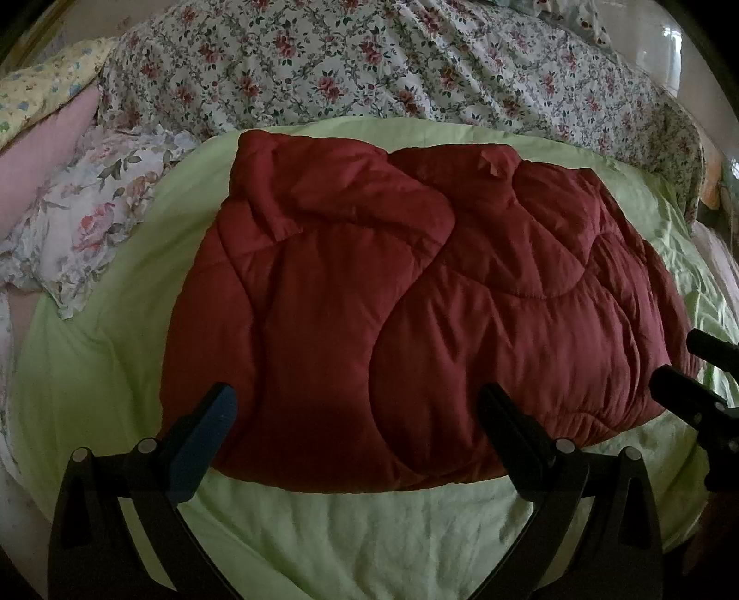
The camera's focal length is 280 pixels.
Looking at this photo, what's the depth of the surface at x=484, y=327 in millimeters? 142 mm
Tell me the distance from the camera to the surface at x=578, y=256. Use millimeters. 167 mm
Give the depth of the floral duvet at x=369, y=69 relative to the camera. Use millimeters. 369 mm
Which is the more distant of the surface at x=509, y=185 and the surface at x=177, y=405? the surface at x=509, y=185
What's the distance to the surface at x=332, y=296 from the camera position in millimeters? 159 mm
camera to the surface at x=477, y=81 distance pls
Use millimeters. 372 mm
What's the distance to the surface at x=341, y=130 from the camera position in millimeters? 420 mm
